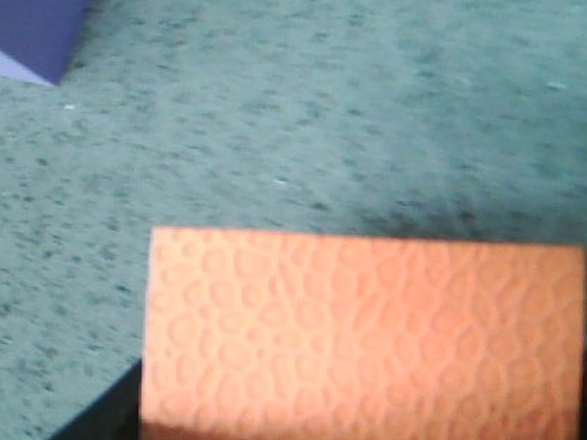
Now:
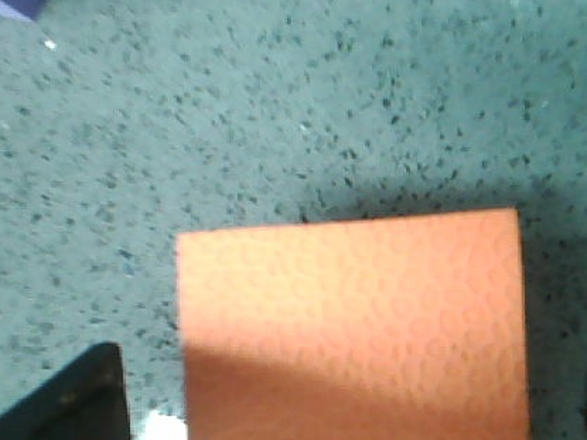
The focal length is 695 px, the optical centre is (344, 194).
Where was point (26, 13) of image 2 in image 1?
[50, 80]
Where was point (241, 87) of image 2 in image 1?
[227, 146]
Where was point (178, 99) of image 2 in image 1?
[175, 155]
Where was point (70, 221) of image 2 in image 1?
[76, 258]
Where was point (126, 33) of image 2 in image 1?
[133, 98]
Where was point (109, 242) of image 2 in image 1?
[109, 278]
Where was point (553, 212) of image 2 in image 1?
hidden
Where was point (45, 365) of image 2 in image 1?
[48, 387]
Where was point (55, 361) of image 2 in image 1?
[56, 384]
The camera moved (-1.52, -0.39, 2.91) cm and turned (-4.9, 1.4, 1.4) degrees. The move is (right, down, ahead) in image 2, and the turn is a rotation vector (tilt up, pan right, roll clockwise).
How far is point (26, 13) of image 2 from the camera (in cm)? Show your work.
Match in image 1: (50, 80)
Lens distortion: small
Corrected for the turn = (50, 80) rotated by (4.9, -1.4, -1.4) degrees = (21, 24)
Disparity in y = 24 - 13 = 11 px
Pixels from centre = 24 - 194 = -170 px
Depth = (focal length * move down - pixels from centre * move ahead) / disparity = (695 * (-0.39) - (-170) * 2.91) / 11 = (-271.05 - (-494.7)) / 11 = 223.65 / 11 = 20.3 cm
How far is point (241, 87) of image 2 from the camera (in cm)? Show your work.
Match in image 1: (227, 146)
Lens distortion: small
Corrected for the turn = (227, 146) rotated by (4.9, -1.4, -1.4) degrees = (206, 89)
Disparity in x = 206 - 241 = -35 px
Pixels from centre = 206 - 344 = -138 px
Depth = (focal length * move right - pixels from centre * move ahead) / disparity = (695 * (-1.52) - (-138) * 2.91) / (-35) = (-1056.4 - (-401.58)) / (-35) = -654.82 / (-35) = 18.7 cm
